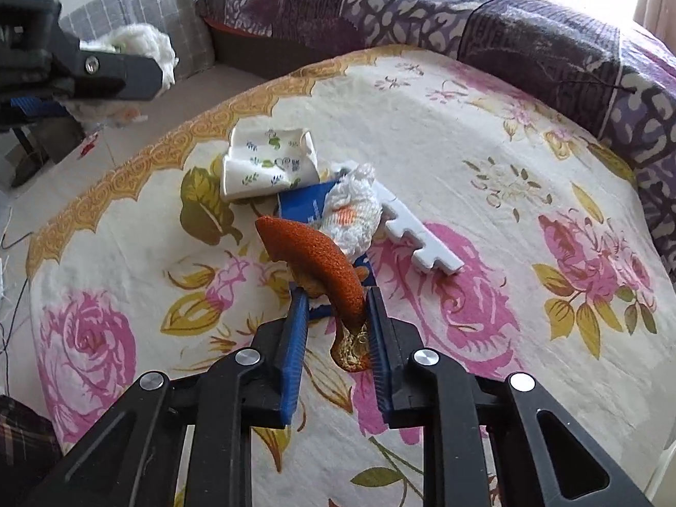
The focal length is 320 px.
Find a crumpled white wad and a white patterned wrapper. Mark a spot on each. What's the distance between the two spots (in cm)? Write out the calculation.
Crumpled white wad: at (352, 208), depth ≈ 20.4 cm
White patterned wrapper: at (267, 165), depth ≈ 26.0 cm
Offset across the image ≈ 7.9 cm
Depth offset = 26.0 - 20.4 = 5.6 cm
Distance = sqrt(offset across the image^2 + depth offset^2) = sqrt(7.9^2 + 5.6^2) = 9.7 cm
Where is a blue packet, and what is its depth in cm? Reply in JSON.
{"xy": [303, 203], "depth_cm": 24.5}
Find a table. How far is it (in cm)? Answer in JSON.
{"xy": [519, 172], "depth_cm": 26.4}
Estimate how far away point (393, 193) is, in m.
0.27
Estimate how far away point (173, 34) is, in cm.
100.1
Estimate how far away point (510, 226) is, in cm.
23.2
